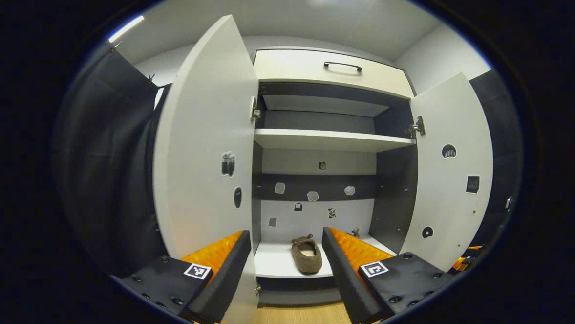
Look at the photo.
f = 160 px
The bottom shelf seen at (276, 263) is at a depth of 17.3 in.
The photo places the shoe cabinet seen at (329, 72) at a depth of 14.4 in.
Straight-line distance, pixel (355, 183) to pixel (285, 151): 13.5 in.
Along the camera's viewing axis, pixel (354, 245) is 3.8 in out.
